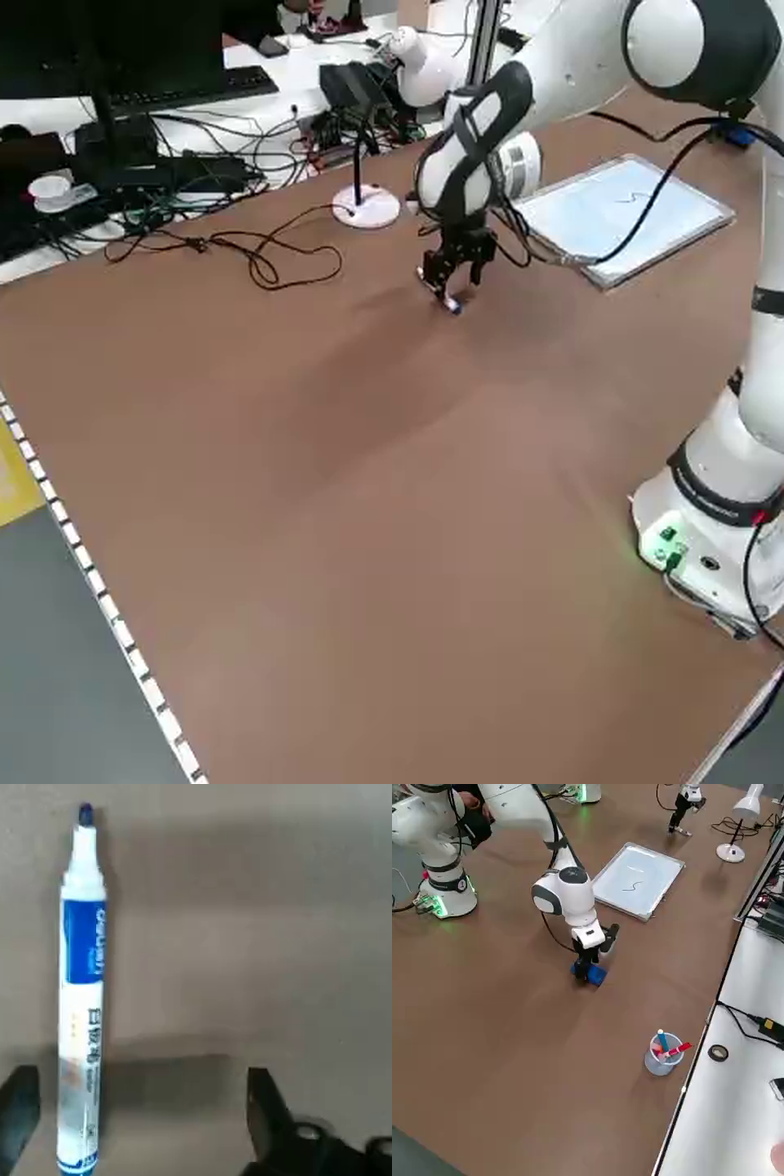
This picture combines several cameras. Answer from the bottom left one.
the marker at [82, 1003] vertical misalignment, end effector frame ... up: 3.1 centimeters
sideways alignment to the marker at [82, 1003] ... left: 2.1 centimeters
